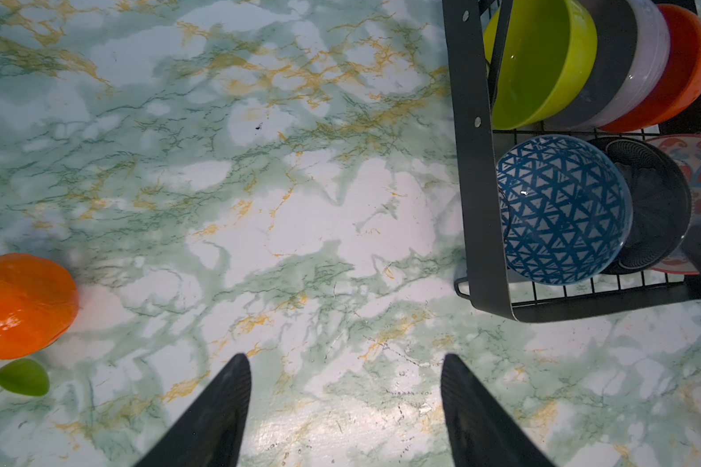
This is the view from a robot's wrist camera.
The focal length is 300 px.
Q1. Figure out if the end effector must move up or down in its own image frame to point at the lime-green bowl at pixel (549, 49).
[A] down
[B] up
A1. B

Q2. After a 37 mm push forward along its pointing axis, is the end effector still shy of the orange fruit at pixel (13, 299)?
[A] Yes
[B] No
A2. A

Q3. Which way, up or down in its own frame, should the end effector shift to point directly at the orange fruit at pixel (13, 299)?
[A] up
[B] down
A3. B

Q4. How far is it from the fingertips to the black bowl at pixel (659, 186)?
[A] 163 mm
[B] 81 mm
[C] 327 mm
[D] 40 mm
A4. C

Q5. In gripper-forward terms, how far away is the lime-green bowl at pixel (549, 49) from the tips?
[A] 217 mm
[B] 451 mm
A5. A

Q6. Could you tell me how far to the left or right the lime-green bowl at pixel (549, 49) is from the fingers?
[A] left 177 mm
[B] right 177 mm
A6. B

